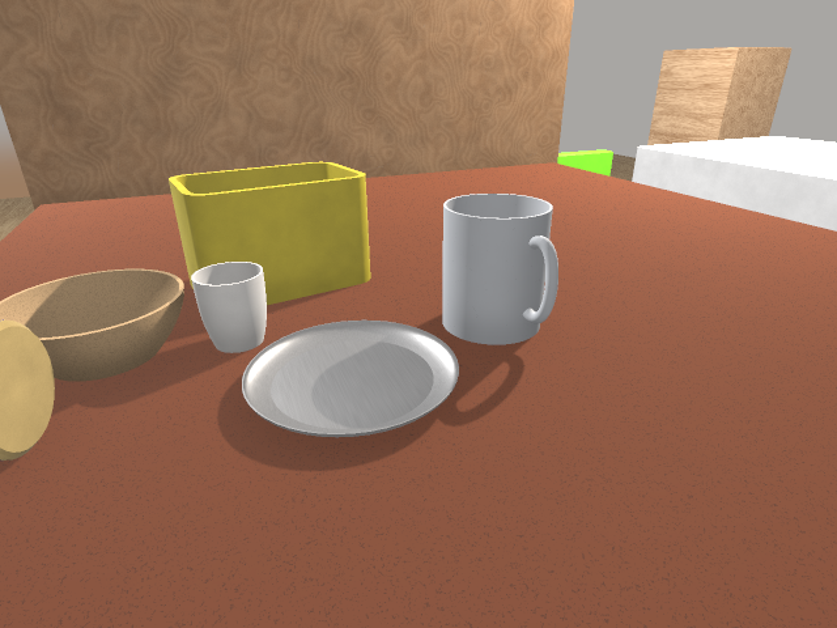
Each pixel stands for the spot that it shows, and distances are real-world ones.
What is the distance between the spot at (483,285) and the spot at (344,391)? 14.4 cm
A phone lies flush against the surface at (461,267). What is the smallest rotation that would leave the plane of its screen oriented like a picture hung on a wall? 0°
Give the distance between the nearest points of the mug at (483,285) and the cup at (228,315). 15.7 cm
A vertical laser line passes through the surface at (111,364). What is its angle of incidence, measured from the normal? 54°
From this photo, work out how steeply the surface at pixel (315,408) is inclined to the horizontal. 0°
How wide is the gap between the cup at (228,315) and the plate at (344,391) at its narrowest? 2.3 cm
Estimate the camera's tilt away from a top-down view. 65°
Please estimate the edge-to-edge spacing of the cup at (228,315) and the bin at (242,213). 3.7 cm
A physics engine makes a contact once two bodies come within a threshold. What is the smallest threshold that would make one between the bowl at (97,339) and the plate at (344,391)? 7.7 cm
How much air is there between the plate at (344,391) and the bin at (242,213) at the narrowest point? 10.0 cm
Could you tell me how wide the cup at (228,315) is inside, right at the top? 5.4 cm
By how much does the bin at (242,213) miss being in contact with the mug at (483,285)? 11.9 cm
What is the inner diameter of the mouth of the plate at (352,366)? 16.0 cm
